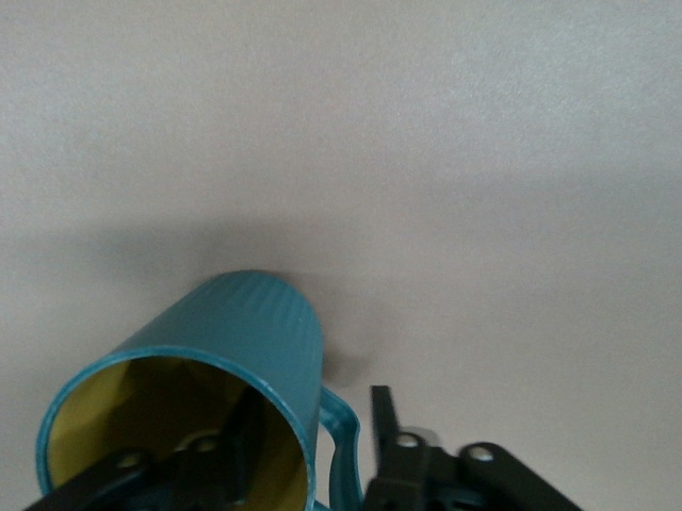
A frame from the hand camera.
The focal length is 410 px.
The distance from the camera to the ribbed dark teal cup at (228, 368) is 11.4 cm.
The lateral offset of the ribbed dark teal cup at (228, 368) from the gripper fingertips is 2.2 cm left.
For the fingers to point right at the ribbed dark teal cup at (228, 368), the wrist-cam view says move up.
